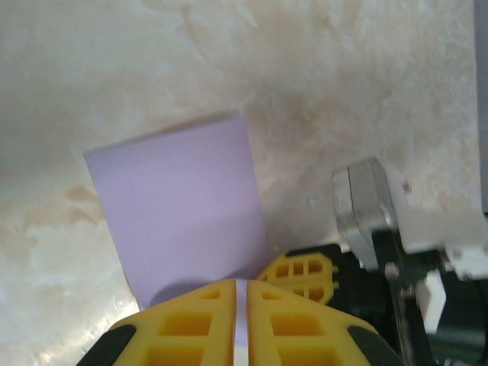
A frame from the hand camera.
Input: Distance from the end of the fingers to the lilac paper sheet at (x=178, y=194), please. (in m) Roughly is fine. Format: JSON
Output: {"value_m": 0.10}
